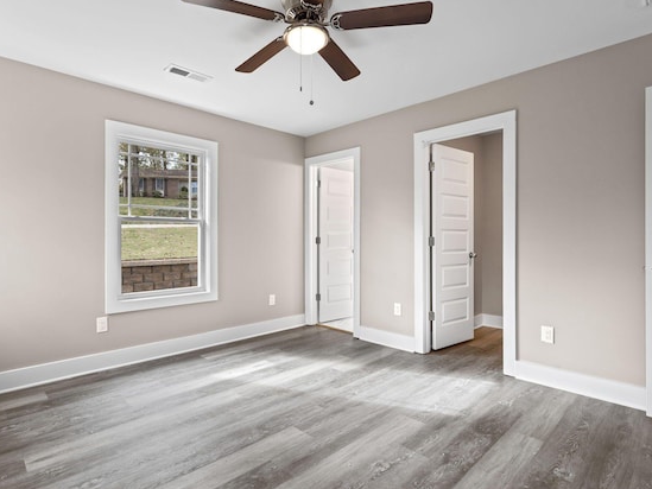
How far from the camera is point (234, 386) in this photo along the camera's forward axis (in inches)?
116

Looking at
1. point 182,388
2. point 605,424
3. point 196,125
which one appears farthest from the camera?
point 196,125

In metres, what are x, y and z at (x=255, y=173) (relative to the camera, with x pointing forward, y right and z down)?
(4.43, -0.85, -0.85)

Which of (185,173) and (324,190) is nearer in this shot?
(185,173)

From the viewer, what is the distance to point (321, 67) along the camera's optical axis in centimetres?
294

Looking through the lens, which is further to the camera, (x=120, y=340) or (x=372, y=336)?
(x=372, y=336)

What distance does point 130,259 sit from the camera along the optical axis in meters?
3.54

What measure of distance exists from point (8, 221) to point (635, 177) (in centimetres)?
456

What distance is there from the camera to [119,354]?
3.33 meters

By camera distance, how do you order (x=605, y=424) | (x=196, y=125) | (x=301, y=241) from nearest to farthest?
(x=605, y=424) < (x=196, y=125) < (x=301, y=241)

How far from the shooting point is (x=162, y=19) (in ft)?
7.53

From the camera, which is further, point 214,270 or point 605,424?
point 214,270

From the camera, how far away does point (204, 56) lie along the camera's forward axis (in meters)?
2.77

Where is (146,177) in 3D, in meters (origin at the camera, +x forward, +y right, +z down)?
(3.61, -1.78, -0.66)

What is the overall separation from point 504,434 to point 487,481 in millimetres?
510

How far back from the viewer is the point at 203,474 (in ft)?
6.10

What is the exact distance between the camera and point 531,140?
10.1ft

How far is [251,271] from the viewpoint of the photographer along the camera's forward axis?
174 inches

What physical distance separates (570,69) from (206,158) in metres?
3.38

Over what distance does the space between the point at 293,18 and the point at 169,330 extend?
9.92 feet

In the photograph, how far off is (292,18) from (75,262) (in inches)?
103

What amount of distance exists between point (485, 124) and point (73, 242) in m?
3.71

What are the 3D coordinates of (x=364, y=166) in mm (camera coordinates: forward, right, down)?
(4304, 431, -897)
